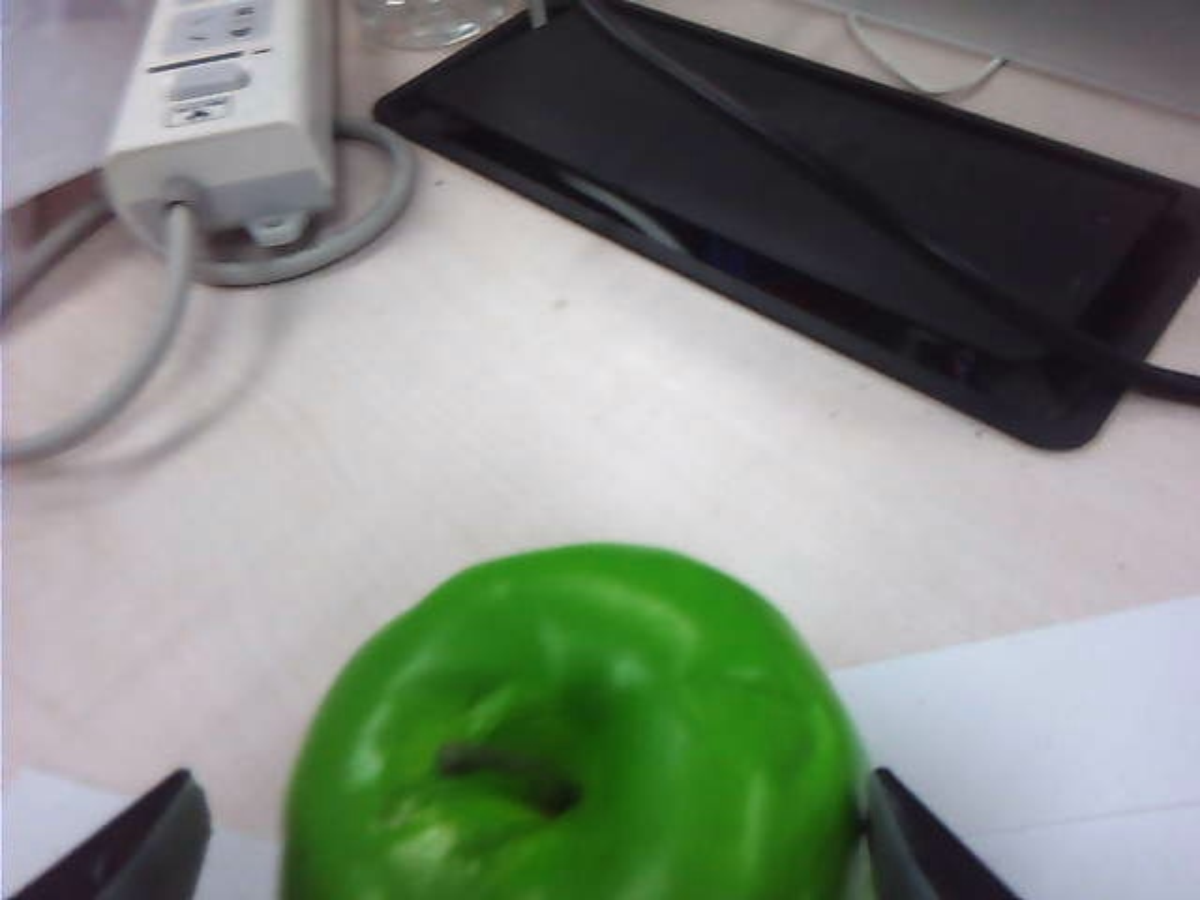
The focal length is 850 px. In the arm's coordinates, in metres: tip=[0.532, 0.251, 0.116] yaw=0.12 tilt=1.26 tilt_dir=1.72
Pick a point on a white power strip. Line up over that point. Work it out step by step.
White power strip: pixel (222, 132)
Spot straight below the gripper: (539, 797)
Error right in the picture ≈ -0.105 m
Error up in the picture ≈ 0.183 m
Picture right, in the arm's axes = (cos(yaw), sin(yaw)) = (cos(0.12), sin(0.12)) = (0.993, 0.120)
Picture up, in the arm's axes = (-sin(yaw), cos(yaw)) = (-0.120, 0.993)
Move = error right * picture right + error up * picture up = -0.105 * (0.993, 0.120) + 0.183 * (-0.120, 0.993) = (-0.126, 0.169) m
New position = tip + move = (0.532, 0.251) + (-0.126, 0.169) = (0.406, 0.420) m
Distance to move = sqrt((-0.126)^2 + 0.169^2) = 0.211 m
Already lined up (within 0.02 m)? 0.211 >= 0.02, so no
